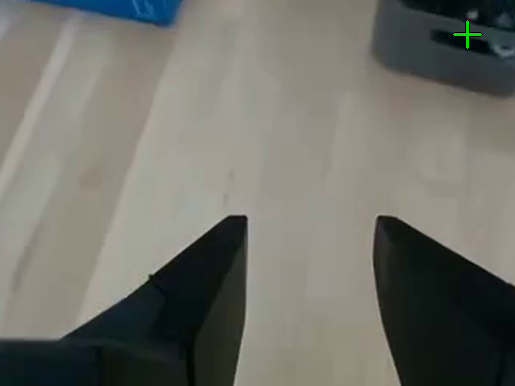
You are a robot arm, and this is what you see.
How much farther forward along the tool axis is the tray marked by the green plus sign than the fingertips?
around 0.242 m
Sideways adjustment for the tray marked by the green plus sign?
0.121 m to the right
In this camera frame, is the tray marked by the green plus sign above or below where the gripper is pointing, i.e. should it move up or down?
up
